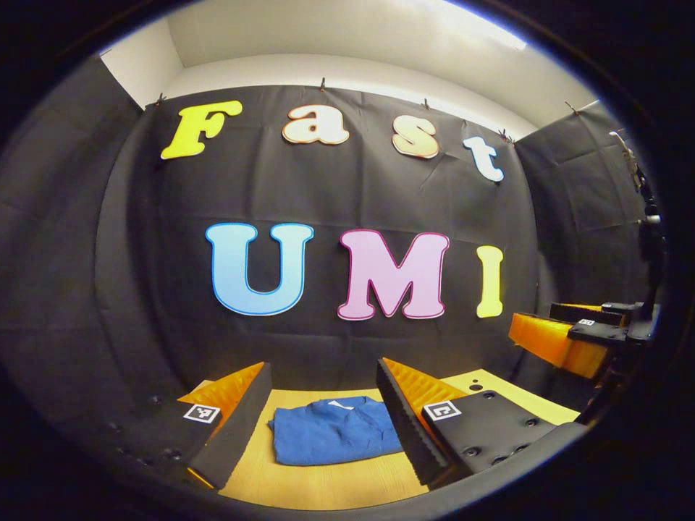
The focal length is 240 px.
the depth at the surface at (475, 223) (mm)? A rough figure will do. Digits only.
768
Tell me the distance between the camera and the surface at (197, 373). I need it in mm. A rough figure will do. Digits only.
633
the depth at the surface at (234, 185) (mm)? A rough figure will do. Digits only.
640
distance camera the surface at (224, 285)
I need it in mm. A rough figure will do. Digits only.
639
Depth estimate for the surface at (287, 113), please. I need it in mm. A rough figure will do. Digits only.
666
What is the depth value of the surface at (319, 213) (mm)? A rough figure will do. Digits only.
691
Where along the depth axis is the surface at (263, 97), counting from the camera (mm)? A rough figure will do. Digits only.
647
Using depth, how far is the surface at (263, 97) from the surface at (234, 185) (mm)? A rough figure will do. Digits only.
462
